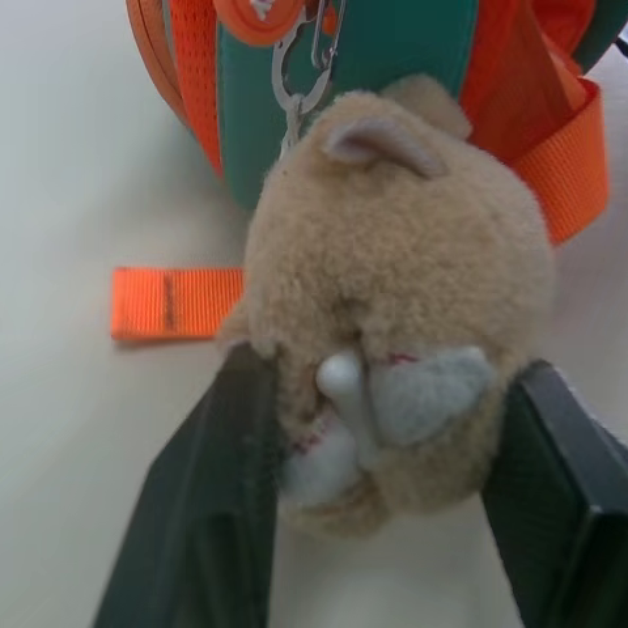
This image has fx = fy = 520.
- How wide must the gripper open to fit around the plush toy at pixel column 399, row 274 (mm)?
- The plush toy at pixel column 399, row 274: about 47 millimetres.
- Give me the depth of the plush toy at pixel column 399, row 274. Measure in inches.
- Somewhere near 2.9 inches.
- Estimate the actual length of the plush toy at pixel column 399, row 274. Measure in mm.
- Around 83 millimetres, longest side.
